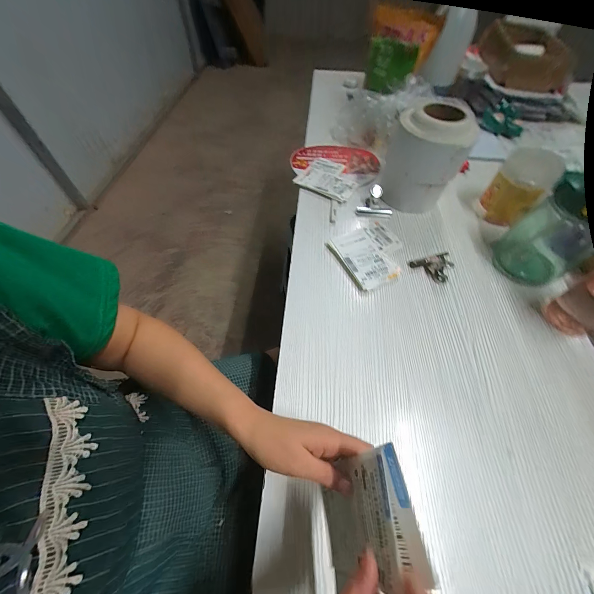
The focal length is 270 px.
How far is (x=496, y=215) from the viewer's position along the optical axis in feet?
1.825

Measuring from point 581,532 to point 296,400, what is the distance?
0.344 m

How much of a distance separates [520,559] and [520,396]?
0.186 meters

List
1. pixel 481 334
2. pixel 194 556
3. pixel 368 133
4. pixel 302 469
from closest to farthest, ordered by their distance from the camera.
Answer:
pixel 302 469 < pixel 194 556 < pixel 481 334 < pixel 368 133

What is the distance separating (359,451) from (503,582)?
225mm

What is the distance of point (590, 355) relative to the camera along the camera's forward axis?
1.384 feet

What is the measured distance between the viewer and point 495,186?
550 mm

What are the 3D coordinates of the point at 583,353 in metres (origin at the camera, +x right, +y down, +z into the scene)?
(0.454, 0.090, 0.424)

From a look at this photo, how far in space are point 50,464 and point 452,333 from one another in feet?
1.637

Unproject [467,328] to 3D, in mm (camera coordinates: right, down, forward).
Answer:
(284, 53, 447)

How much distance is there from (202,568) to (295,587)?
0.165 m

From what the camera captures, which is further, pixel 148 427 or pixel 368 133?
pixel 368 133

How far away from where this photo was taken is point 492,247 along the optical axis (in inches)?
21.18

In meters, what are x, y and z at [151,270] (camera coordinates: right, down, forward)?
(-0.769, -0.141, 1.414)

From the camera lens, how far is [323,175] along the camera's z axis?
25.23 inches

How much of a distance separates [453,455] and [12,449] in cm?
43.2

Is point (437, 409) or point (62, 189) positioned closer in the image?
point (437, 409)

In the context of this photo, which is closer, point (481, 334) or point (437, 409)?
point (437, 409)

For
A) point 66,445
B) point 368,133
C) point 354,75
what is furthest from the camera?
point 354,75

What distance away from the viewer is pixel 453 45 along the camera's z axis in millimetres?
721

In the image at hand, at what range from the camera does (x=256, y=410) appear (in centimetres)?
28.3

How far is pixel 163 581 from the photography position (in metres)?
0.324

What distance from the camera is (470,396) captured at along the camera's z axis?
15.08 inches
